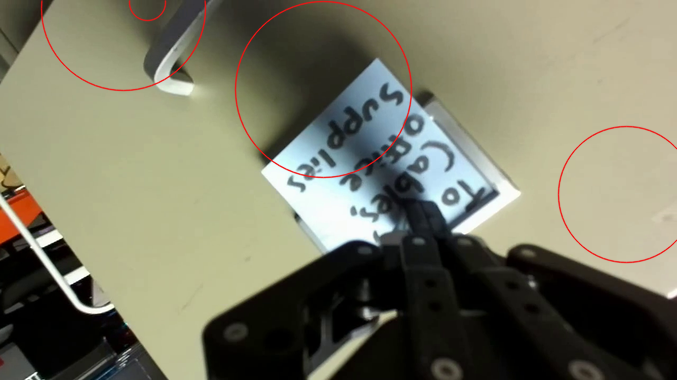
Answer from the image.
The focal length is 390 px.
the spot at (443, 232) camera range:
13.7 cm
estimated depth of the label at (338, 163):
17.7 cm
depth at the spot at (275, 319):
9.0 cm
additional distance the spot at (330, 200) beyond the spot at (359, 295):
6.0 cm
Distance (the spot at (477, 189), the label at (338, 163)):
6.1 cm
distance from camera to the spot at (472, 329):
8.9 cm
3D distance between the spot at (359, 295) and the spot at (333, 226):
6.5 cm
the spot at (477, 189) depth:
16.3 cm
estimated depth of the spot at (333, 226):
18.3 cm
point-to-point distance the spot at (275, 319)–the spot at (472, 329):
4.6 cm
